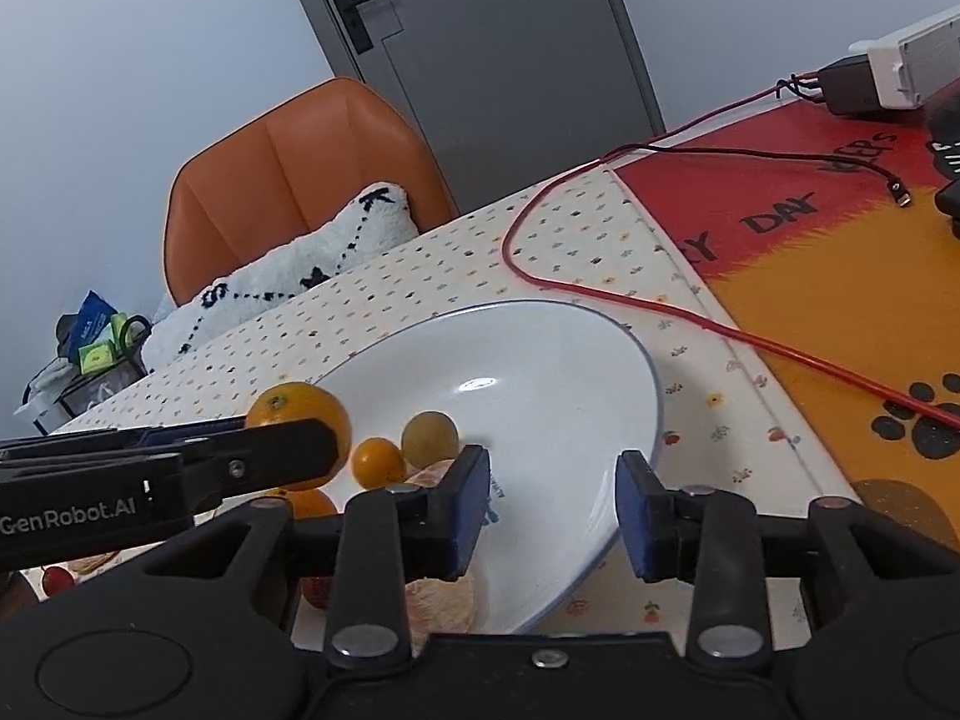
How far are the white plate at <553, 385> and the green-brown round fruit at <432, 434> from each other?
That's roughly 2.3 inches.
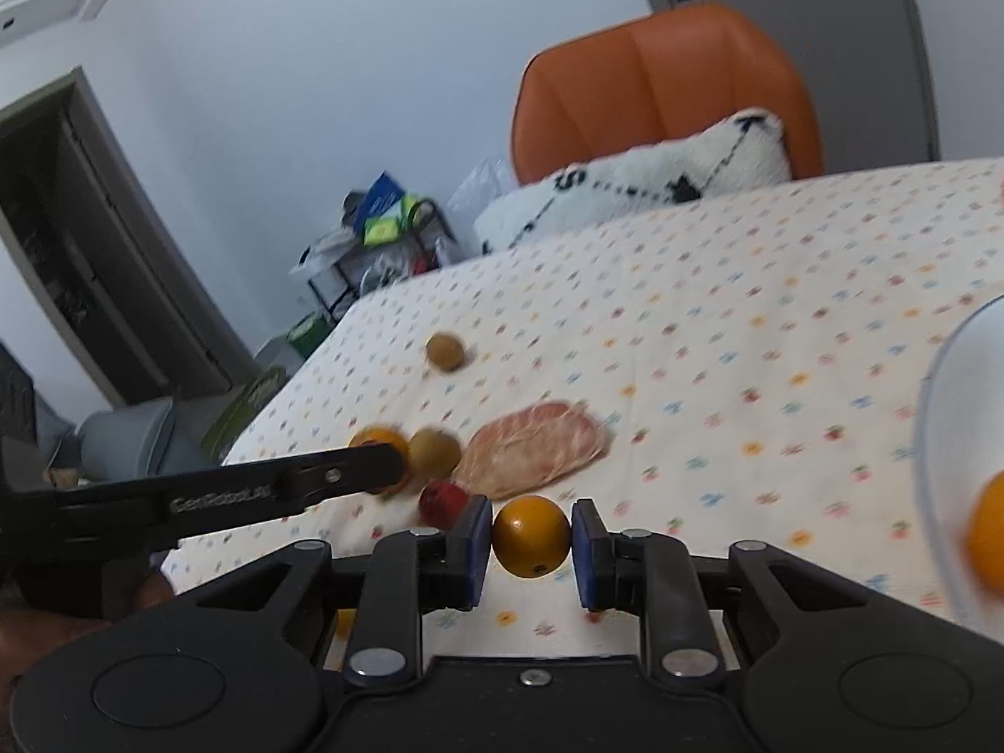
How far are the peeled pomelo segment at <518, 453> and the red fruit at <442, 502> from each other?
That's roughly 1.7 inches.
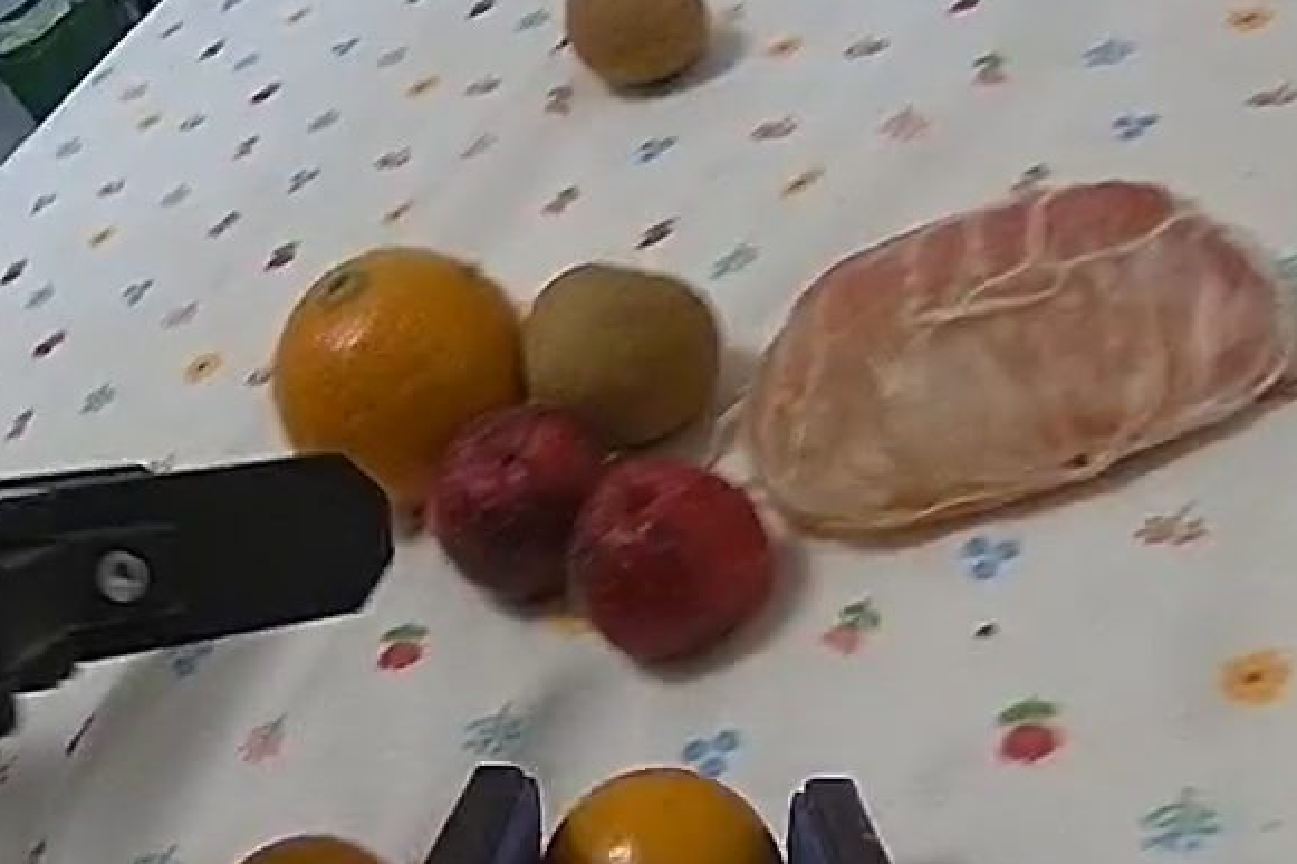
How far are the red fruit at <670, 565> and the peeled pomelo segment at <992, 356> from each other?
That's roughly 1.9 inches.
